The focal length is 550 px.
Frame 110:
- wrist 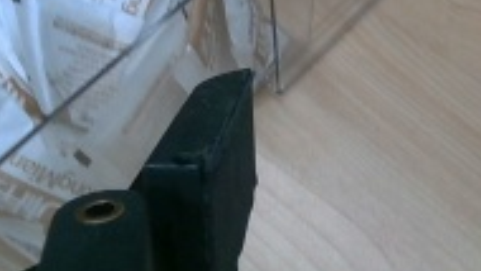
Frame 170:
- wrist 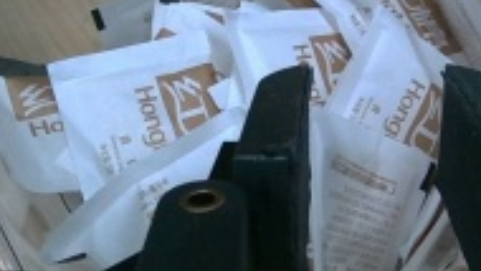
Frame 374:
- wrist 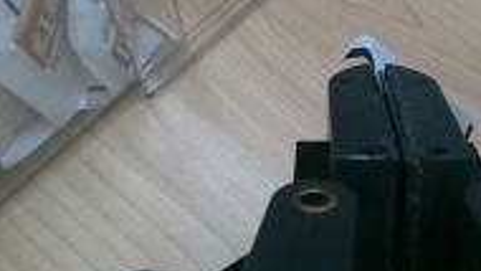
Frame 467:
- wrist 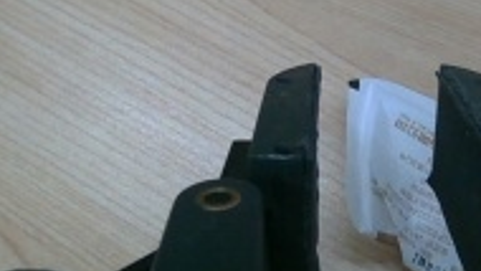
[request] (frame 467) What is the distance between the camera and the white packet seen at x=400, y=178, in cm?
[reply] Approximately 13.4 cm.
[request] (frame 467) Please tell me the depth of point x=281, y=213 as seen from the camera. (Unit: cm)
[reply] Approximately 7.8 cm.
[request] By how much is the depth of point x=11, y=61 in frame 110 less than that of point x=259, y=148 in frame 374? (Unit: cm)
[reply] 3.6 cm.
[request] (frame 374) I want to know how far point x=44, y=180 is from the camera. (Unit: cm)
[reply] Approximately 25.3 cm.
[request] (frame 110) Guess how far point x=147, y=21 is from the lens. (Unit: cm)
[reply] Approximately 23.6 cm.
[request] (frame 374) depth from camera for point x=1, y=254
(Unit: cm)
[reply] Approximately 24.1 cm.
